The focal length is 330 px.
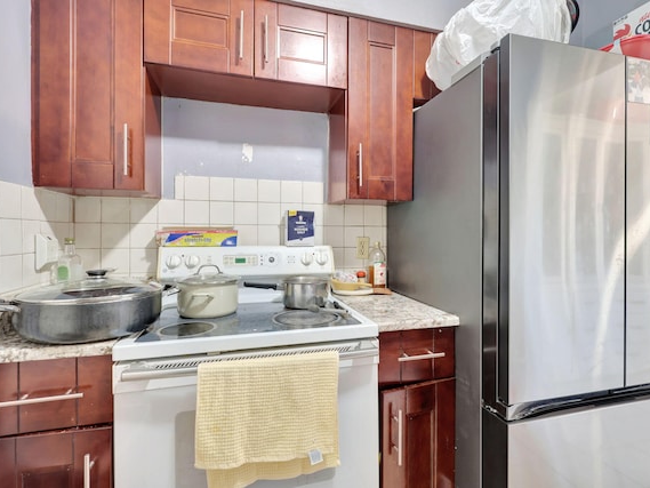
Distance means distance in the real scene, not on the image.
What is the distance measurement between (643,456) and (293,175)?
6.09ft

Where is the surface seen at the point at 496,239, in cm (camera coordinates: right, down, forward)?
(56, -2, 105)

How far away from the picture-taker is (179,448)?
94 centimetres

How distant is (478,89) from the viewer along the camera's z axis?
112 cm

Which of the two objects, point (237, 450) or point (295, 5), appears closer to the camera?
point (237, 450)

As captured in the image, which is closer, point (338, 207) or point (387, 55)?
point (387, 55)

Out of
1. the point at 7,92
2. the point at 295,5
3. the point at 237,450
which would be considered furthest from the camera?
the point at 295,5

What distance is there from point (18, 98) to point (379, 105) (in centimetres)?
139

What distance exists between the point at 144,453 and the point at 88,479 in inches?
6.5

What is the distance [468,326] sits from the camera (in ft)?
3.86

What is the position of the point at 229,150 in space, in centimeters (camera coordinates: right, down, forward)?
(-51, -50, 174)

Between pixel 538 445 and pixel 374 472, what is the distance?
529 mm

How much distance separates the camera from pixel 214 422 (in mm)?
906

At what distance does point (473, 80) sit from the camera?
3.76 feet

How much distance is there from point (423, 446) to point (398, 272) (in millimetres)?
822

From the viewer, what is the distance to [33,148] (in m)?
1.25

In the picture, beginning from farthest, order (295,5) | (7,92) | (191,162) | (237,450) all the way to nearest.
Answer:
(191,162), (295,5), (7,92), (237,450)

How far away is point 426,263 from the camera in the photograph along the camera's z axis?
147 cm

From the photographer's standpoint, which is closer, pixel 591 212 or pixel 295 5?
pixel 591 212

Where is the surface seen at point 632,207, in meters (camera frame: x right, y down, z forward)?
(1.05, -0.13, 1.09)

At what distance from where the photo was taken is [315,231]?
183 cm

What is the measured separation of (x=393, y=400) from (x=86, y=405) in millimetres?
961

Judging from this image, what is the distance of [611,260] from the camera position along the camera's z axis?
1061 millimetres
